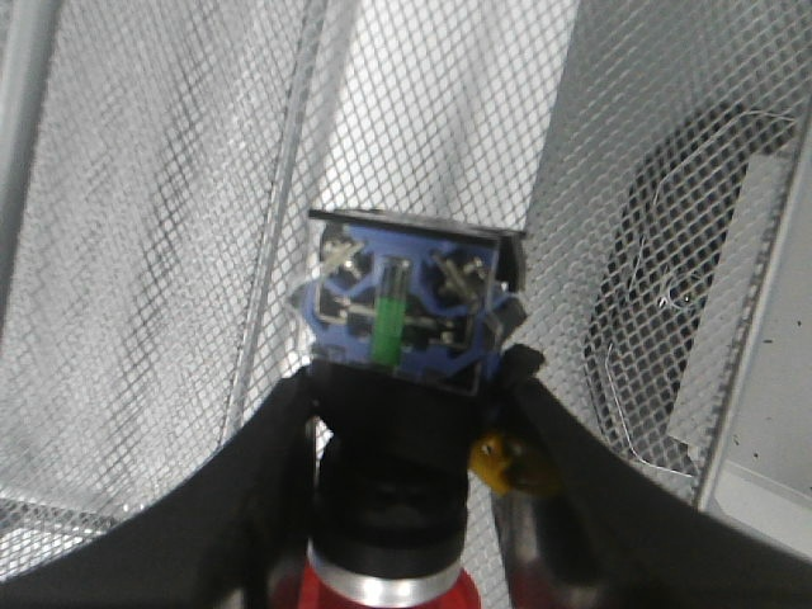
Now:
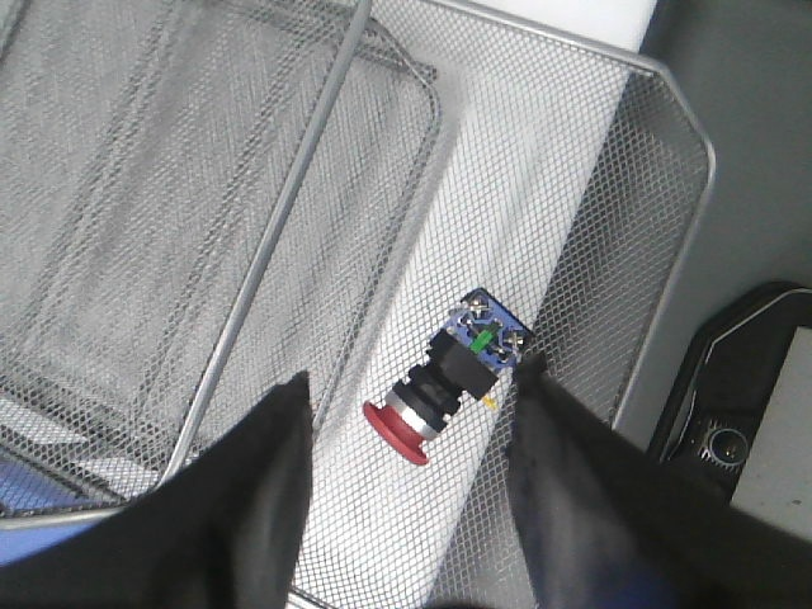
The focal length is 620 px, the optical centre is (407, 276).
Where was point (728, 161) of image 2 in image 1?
out of view
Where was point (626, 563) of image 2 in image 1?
on the gripper
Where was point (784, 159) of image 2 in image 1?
out of view
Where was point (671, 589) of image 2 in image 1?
on the gripper
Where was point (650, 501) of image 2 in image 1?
on the gripper
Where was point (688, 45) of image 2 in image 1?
out of view
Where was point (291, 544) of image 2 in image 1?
on the gripper
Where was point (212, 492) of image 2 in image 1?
on the gripper
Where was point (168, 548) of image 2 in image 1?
on the gripper
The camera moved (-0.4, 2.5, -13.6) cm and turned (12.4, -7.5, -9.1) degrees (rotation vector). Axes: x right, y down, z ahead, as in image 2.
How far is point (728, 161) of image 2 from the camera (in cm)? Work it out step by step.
In image 1: out of view, so can't triangulate
Depth ≈ 100.8 cm
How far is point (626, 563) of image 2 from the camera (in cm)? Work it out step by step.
In image 1: it moves with the camera, so can't triangulate
Depth ≈ 7.2 cm
